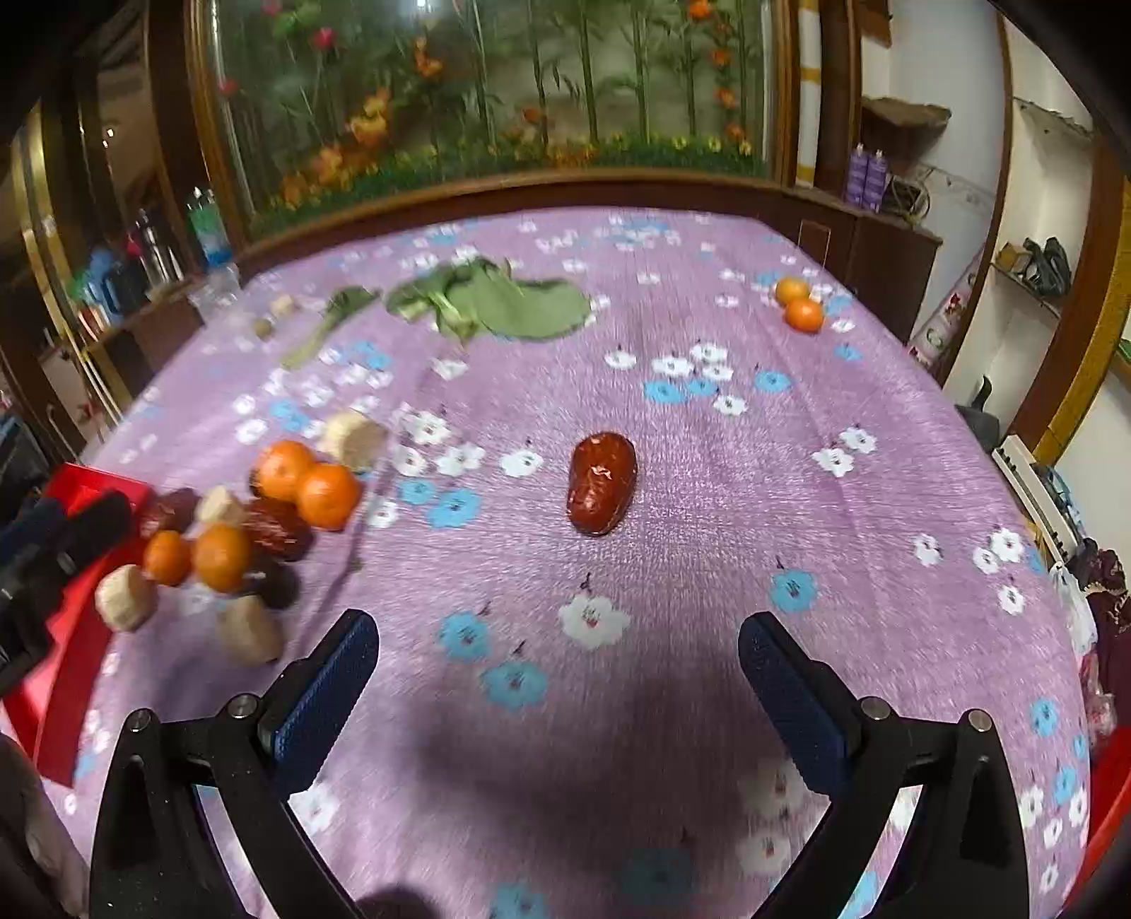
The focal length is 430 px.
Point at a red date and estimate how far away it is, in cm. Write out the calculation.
Position in the image: (602, 467)
Opposite edges: (596, 536), (607, 432)
Size in pixels = √((607 - 596)² + (536 - 432)²) = 105 px
Physical size ≈ 4.7 cm
Depth = focal length × physical size / size in pixels = 430 × 4.7 / 105 = 19.2 cm
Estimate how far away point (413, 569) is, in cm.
18.8
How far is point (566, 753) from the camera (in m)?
0.132
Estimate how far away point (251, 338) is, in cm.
40.0
